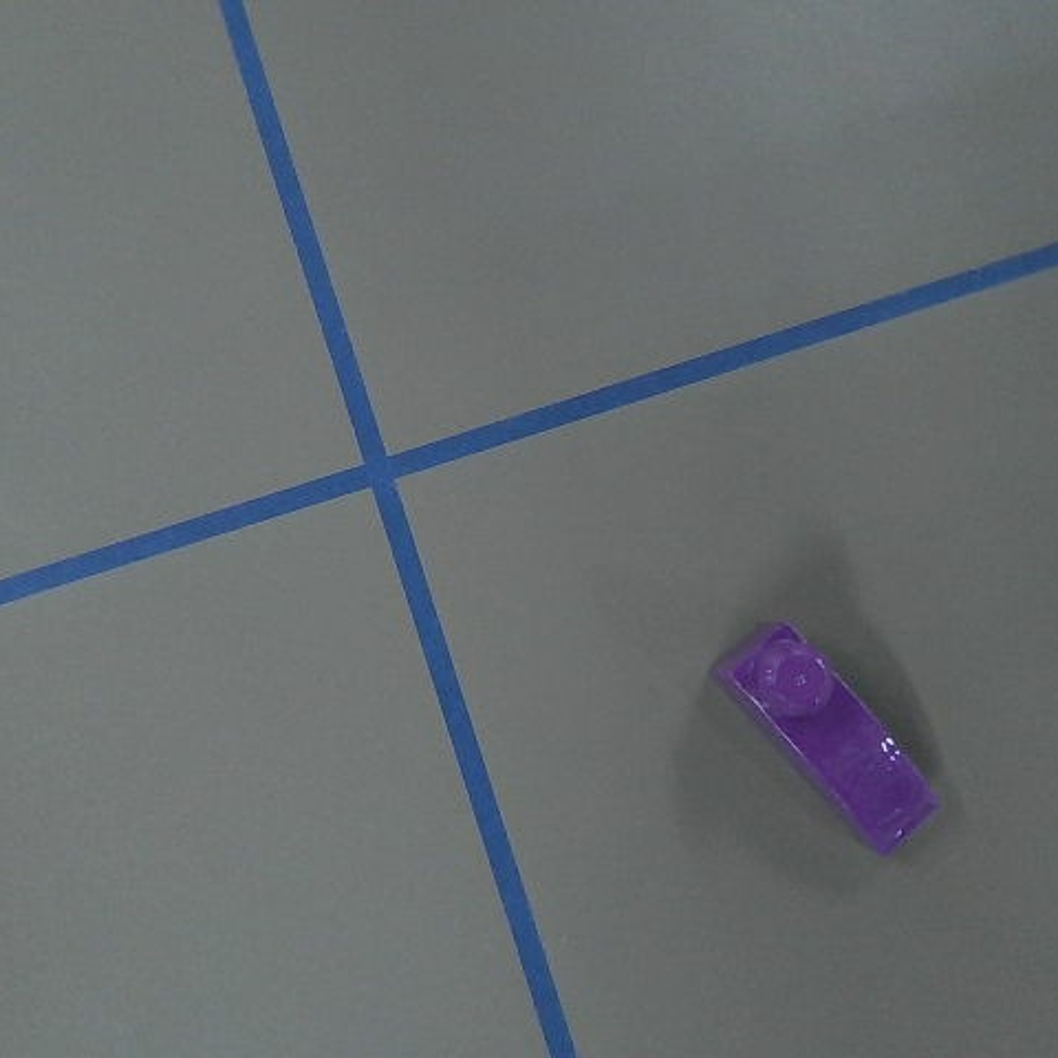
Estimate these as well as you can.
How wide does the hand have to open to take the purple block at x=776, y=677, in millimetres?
Approximately 34mm.

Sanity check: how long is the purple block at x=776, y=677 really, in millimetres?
It's about 95mm long.

